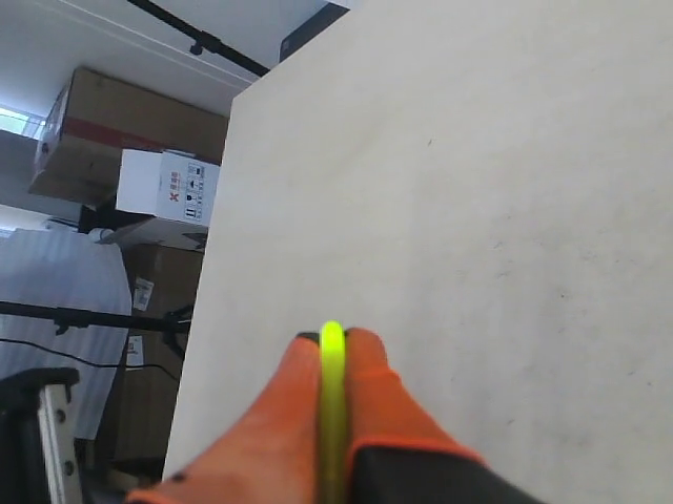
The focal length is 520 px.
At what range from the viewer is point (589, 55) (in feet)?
1.214

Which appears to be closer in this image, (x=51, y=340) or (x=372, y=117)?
(x=372, y=117)

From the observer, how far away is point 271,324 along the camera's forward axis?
0.618m

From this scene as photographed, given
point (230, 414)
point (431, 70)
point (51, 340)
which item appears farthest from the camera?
point (51, 340)

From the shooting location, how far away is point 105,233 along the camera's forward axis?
1.747 metres

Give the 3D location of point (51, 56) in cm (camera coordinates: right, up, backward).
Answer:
(-87.3, 52.8, -161.0)

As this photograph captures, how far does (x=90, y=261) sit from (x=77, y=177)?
292 mm

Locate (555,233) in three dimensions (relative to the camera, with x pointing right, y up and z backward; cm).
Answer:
(15.0, -0.4, -35.3)

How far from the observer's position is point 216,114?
6.125ft

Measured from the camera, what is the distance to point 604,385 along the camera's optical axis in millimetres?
305

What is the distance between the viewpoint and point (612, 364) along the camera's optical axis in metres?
0.304

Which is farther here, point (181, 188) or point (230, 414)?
point (181, 188)

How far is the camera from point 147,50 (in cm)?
155.7

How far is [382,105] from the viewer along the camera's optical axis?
54.8cm

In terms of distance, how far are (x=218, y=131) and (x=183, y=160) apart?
31.1 centimetres

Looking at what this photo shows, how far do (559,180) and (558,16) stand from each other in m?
0.134

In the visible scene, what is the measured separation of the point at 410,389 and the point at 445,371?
39 millimetres

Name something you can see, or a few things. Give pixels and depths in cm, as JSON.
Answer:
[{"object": "stick", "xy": [333, 400], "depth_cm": 10.5}]
